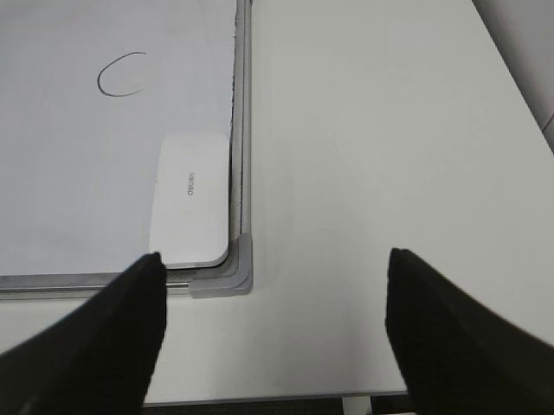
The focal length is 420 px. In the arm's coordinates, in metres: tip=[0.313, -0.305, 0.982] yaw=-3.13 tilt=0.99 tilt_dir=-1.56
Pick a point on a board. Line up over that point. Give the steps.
Board: pixel (104, 173)
Where the gripper would land: (269, 387)
Offset right in the picture ~ -0.152 m
Offset up in the picture ~ 0.186 m
Picture right, in the arm's axes = (cos(yaw), sin(yaw)) = (cos(-3.13), sin(-3.13)) = (-1.000, -0.012)
Picture up, in the arm's axes = (-sin(yaw), cos(yaw)) = (0.012, -1.000)
Move = offset right * picture right + offset up * picture up = -0.152 * (-1.000, -0.012) + 0.186 * (0.012, -1.000) = (0.154, -0.184) m
Target = tip + move = (0.313, -0.305) + (0.154, -0.184) = (0.467, -0.489) m
Distance to move = sqrt(0.154**2 + (-0.184)**2) = 0.240 m
Lined up to begin with (within 0.02 m)? 0.240 >= 0.02, so no
